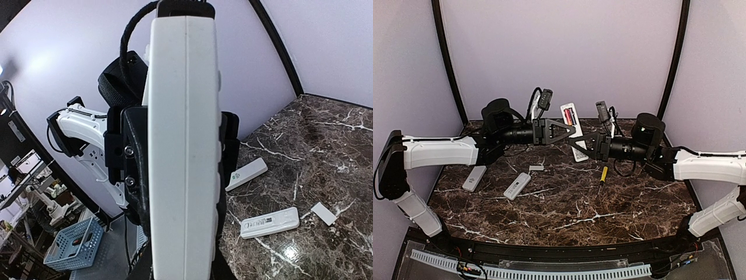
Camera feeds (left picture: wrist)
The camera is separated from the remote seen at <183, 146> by 2 in.
